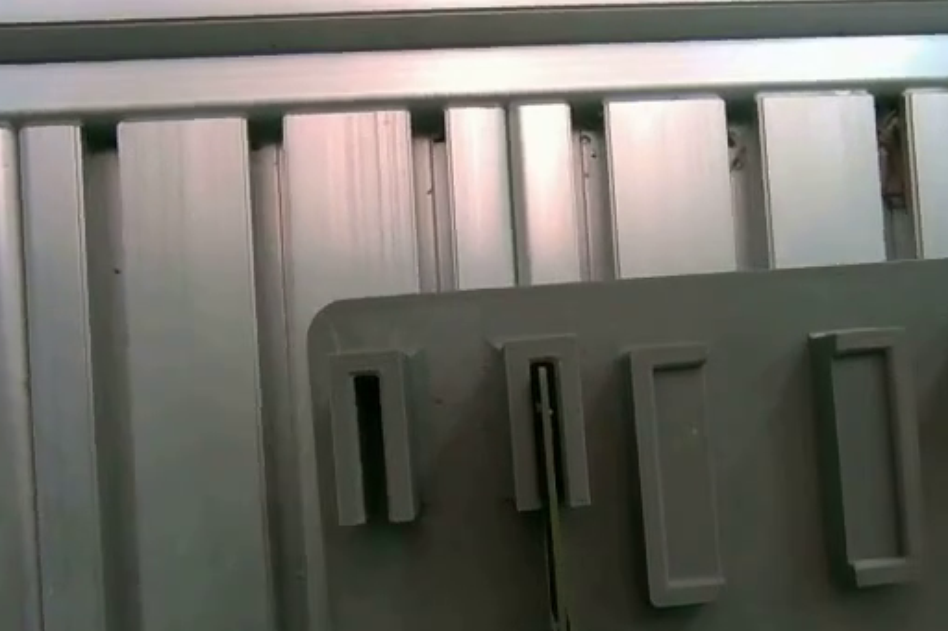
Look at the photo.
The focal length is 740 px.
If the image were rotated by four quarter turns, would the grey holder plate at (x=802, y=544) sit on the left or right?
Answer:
right
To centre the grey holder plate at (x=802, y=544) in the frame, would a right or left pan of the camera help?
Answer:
right
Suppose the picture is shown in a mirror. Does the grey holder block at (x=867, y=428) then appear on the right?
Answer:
no
